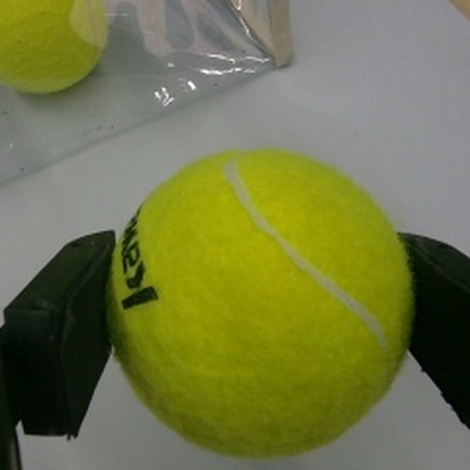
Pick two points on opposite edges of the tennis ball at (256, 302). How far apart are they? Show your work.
Actual size: about 5.8 cm
Edge pixels: (108, 302), (412, 302)
Apparent size = 412 - 108 = 304 px
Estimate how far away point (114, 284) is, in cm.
8.4
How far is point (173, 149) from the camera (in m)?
0.209
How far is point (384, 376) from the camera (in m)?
0.077
